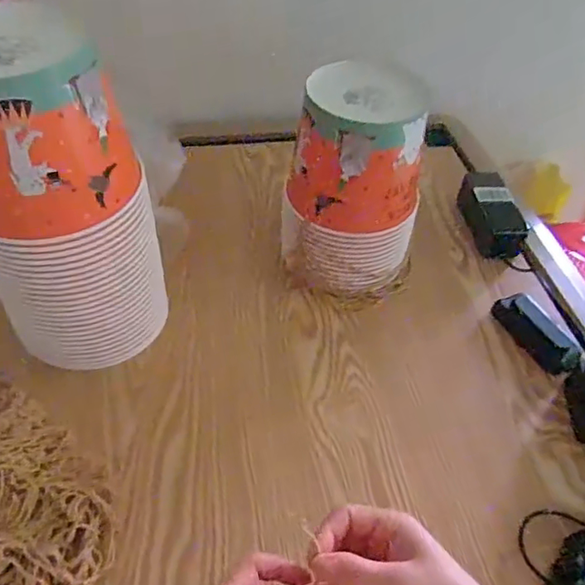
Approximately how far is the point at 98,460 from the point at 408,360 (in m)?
0.338

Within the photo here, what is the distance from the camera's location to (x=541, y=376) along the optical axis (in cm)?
61.2

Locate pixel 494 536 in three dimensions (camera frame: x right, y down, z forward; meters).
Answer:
(0.182, 0.220, 0.499)

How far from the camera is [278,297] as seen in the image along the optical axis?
66.4 centimetres

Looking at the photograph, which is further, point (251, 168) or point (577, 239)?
point (577, 239)

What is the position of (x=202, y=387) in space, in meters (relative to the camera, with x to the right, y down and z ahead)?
(-0.096, 0.101, 0.586)

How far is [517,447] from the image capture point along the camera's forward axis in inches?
21.90

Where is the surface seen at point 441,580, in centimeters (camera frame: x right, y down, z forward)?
(9.1, 17.6, 33.9)

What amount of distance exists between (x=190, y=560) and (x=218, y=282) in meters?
0.315

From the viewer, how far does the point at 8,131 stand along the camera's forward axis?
0.383 m

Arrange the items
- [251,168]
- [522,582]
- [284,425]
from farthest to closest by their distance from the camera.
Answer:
[251,168], [284,425], [522,582]

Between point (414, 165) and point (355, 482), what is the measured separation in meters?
0.328

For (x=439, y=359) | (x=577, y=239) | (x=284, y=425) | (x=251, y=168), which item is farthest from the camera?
(x=577, y=239)

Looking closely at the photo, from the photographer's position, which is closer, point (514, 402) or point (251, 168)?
point (514, 402)

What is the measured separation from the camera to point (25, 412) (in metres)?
0.539

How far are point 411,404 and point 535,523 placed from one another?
0.505 feet

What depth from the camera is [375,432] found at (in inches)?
22.03

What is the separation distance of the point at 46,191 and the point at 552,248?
0.657m

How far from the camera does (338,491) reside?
0.518 metres

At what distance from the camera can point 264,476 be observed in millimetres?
524

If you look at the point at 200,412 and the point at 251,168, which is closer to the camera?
the point at 200,412

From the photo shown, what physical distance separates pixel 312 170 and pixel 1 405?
392 millimetres

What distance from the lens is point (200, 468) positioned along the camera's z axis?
1.728 ft
